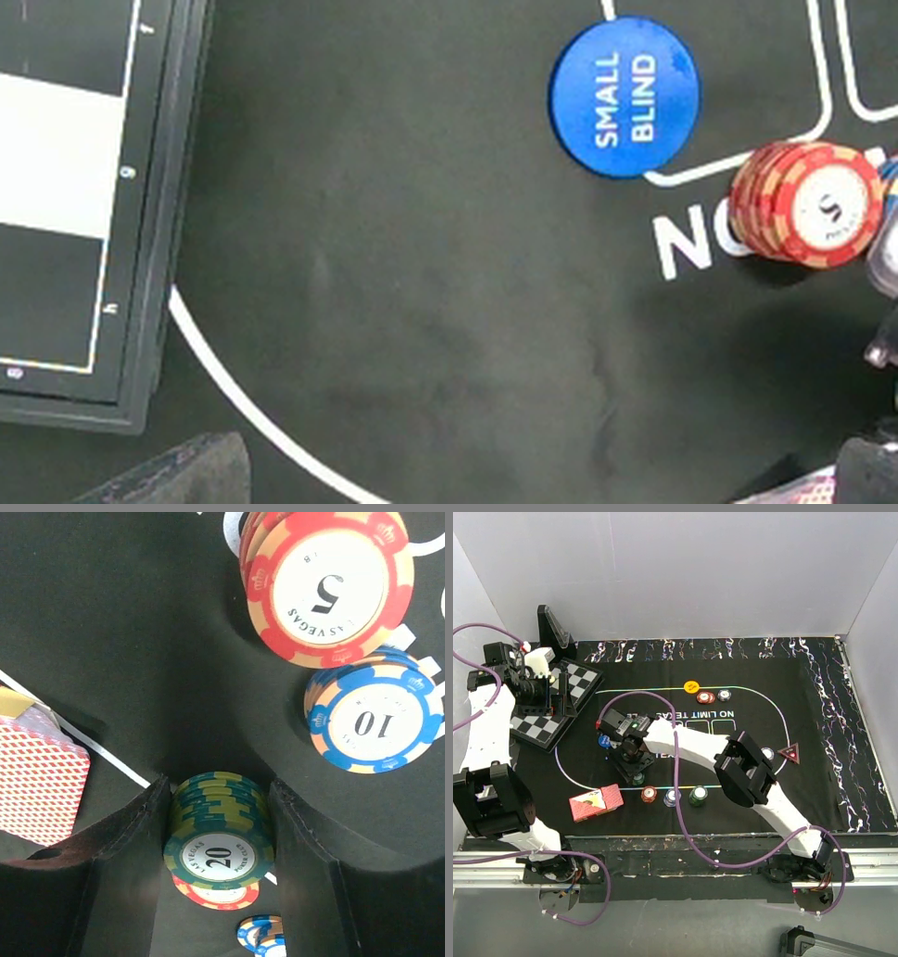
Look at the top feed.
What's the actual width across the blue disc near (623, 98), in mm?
Close to 50 mm.
